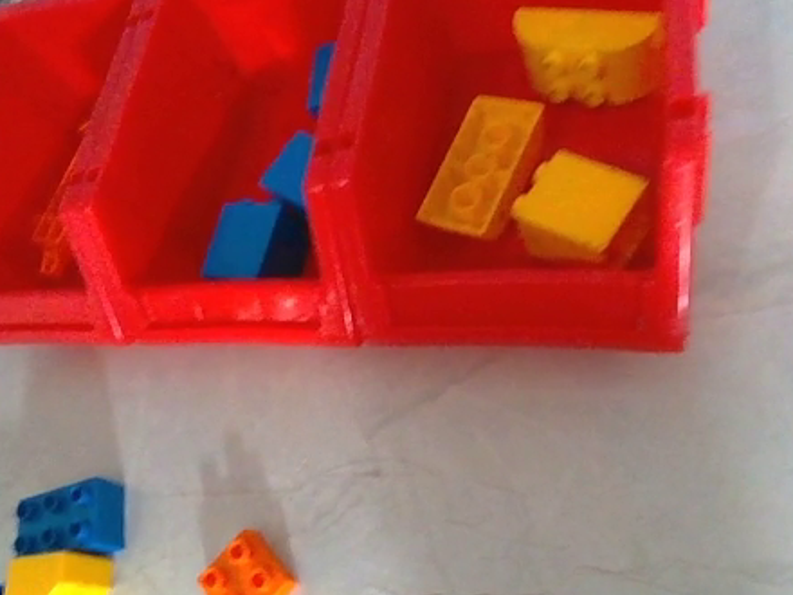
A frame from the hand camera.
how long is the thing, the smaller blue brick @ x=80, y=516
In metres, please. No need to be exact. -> 0.05 metres
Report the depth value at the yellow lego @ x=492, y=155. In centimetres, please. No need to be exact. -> 30 centimetres
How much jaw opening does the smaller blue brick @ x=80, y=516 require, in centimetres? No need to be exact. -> 3 centimetres
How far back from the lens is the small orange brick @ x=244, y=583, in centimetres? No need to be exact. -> 29 centimetres
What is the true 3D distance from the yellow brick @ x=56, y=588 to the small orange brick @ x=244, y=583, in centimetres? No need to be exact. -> 8 centimetres
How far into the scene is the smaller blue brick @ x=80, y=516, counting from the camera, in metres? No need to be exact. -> 0.32 metres
